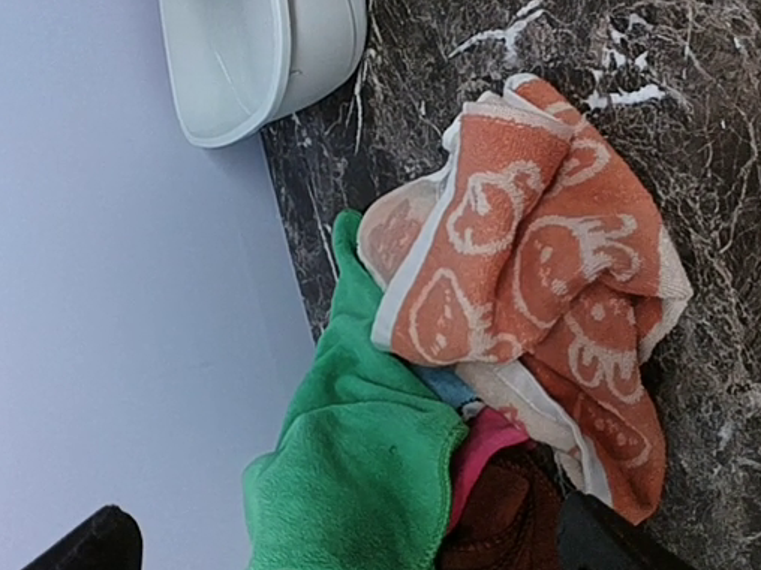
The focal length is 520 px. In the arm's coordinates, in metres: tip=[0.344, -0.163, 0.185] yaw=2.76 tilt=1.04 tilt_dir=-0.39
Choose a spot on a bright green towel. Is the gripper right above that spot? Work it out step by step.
Bright green towel: at (348, 501)
Where the gripper would land: (712, 304)
Error right in the picture ~ -0.083 m
Error up in the picture ~ -0.101 m
Picture right, in the arm's axes = (cos(yaw), sin(yaw)) = (cos(2.76), sin(2.76)) = (-0.928, 0.372)
Picture up, in the arm's axes = (-sin(yaw), cos(yaw)) = (-0.372, -0.928)
Move = error right * picture right + error up * picture up = -0.083 * (-0.928, 0.372) + (-0.101) * (-0.372, -0.928) = (0.115, 0.063) m
Target = tip + move = (0.344, -0.163) + (0.115, 0.063) = (0.459, -0.100) m
Length of the move = sqrt(0.115**2 + 0.063**2) = 0.131 m
Lined up (within 0.02 m)? 0.131 >= 0.02, so no
